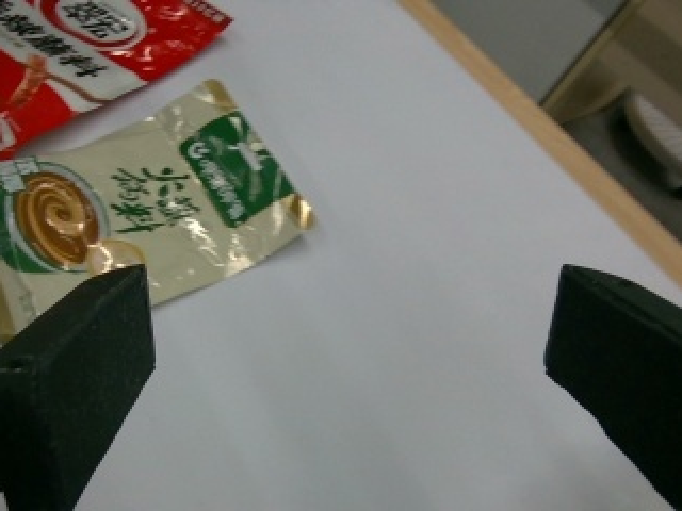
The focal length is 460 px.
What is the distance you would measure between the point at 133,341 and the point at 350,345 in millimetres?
192

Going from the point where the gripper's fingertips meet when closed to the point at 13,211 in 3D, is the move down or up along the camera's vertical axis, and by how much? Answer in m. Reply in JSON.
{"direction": "up", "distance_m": 0.029}

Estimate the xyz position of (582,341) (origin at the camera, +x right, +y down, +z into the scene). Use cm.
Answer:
(4.5, 1.6, 8.9)

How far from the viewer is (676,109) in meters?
1.23

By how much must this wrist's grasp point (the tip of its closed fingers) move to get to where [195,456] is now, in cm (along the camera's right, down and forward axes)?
(-6.9, 8.7, 9.7)

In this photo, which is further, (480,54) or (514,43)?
(514,43)

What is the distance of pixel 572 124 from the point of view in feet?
5.61

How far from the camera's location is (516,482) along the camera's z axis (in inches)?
10.09

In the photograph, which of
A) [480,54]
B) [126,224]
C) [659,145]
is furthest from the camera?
[659,145]

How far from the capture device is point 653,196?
1.61m

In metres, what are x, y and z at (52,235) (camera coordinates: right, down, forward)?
(-0.149, -0.010, 0.228)

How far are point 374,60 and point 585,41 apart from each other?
3.798 feet

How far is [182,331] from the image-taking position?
23.9 centimetres

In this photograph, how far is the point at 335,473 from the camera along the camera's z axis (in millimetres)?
227

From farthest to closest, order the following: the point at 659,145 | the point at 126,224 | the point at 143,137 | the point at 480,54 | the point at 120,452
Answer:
the point at 659,145
the point at 480,54
the point at 143,137
the point at 126,224
the point at 120,452

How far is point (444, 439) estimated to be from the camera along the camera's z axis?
0.26m

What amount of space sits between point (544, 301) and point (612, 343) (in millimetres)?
274

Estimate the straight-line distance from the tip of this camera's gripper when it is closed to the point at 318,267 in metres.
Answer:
0.18

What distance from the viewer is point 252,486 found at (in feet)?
0.69

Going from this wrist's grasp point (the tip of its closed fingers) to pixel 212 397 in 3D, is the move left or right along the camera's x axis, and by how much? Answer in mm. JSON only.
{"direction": "left", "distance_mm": 66}

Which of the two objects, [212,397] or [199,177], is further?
[199,177]

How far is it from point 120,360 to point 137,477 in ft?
0.50

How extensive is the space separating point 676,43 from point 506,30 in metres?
0.45

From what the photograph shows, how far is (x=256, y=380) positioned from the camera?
23.9 cm

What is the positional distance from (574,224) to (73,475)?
40.8 centimetres

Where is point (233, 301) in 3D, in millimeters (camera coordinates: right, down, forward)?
(-61, 26, 258)

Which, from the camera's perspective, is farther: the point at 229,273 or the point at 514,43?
the point at 514,43
